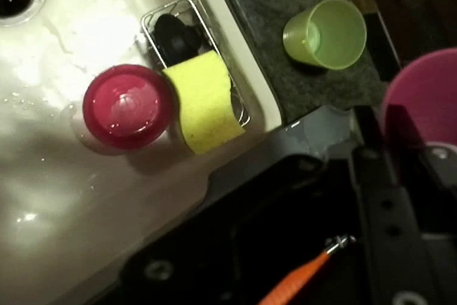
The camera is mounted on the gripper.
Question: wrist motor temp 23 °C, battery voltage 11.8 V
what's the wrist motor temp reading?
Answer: The wrist motor temp is 23 °C.

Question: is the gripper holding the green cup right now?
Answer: No, the green cup is standing on the counter, clear of the gripper.

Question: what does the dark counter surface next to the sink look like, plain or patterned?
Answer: Mottled dark grey, stone-like

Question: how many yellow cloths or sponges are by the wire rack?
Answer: There is one.

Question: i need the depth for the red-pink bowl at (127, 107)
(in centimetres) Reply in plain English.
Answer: It's roughly 65.5 centimeters from the lens.

